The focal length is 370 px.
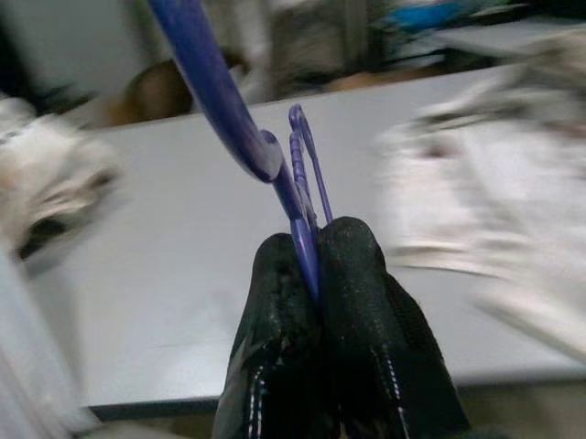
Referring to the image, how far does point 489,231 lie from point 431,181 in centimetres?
10.3

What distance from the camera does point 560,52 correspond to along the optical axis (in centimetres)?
36.6

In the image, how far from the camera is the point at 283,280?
70 mm

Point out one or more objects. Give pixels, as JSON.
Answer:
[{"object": "purple wire hanger", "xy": [219, 87]}]

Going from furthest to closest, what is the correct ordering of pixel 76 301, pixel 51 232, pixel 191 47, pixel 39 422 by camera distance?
pixel 51 232 > pixel 76 301 > pixel 39 422 > pixel 191 47

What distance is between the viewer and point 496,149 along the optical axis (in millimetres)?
362

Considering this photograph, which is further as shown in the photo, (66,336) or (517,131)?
(517,131)

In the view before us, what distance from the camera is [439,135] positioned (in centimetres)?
43.8

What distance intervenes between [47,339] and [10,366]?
2.5cm

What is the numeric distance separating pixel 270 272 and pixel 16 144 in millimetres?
443

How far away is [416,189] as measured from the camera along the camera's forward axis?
36.0 cm

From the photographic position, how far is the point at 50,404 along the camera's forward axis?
22.3 cm

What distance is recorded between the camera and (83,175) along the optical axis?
0.444m

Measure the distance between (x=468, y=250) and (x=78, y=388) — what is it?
0.920ft

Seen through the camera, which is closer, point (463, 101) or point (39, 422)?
point (39, 422)

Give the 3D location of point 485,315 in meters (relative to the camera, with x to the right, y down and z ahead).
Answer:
(0.118, 0.061, 0.227)

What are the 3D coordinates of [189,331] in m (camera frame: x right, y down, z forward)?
(-0.075, 0.082, 0.261)

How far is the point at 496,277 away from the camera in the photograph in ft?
0.790
